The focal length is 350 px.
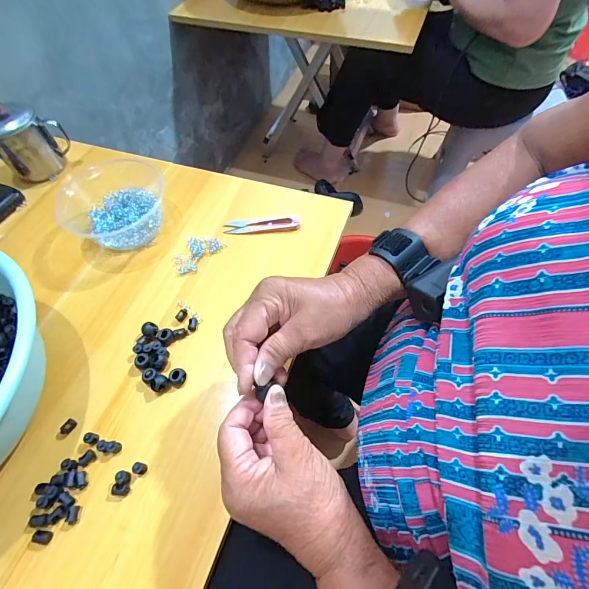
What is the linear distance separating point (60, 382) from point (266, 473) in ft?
0.892

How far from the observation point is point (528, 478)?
14.9 centimetres

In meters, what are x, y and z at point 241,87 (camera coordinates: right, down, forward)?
(-0.183, -0.710, 1.199)

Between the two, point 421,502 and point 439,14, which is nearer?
point 421,502

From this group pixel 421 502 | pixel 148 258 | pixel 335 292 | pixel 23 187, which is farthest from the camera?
pixel 23 187

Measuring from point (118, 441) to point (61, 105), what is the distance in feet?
2.116

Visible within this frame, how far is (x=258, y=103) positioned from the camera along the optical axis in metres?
1.358

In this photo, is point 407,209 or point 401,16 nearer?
point 401,16

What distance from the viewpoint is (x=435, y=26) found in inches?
33.06

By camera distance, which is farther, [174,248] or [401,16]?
[401,16]

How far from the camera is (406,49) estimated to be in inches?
29.52

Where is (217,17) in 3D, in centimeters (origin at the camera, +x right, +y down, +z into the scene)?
(-17.3, -62.0, 78.2)

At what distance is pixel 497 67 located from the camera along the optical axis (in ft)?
2.526

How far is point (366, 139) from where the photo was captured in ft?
4.452

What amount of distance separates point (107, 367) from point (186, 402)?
102mm

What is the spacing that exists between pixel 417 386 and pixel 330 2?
97.2 centimetres

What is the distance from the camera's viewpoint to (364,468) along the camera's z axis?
0.296 m

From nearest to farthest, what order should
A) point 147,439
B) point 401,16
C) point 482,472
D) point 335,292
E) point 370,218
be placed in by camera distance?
point 482,472
point 335,292
point 147,439
point 401,16
point 370,218

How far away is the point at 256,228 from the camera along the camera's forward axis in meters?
0.472

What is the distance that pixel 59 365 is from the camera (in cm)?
38.6

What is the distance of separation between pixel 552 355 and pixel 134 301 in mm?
412

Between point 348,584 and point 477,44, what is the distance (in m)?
0.982

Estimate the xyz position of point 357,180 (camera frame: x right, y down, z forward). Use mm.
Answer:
(223, -406, 1244)
